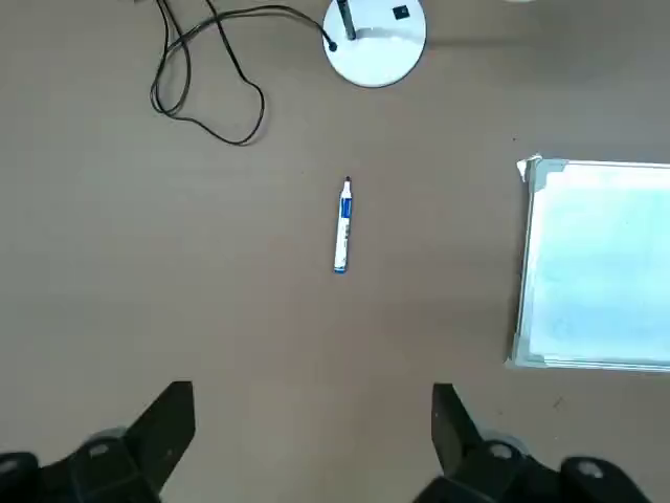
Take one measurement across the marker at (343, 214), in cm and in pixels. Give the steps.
True size ≈ 13.9 cm
Edges: (339, 273), (347, 176)
Size in pixels = √((347 − 339)² + (273 − 176)²) = 97 px
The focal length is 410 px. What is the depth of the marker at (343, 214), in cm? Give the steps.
Depth = focal length × true size ÷ size in pixels = 410 × 13.9 ÷ 97 = 58.8 cm
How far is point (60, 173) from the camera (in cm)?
59.7
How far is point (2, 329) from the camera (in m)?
0.630
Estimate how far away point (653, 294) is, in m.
0.572
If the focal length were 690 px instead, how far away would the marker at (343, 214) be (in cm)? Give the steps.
Depth = focal length × true size ÷ size in pixels = 690 × 13.9 ÷ 97 = 98.9 cm
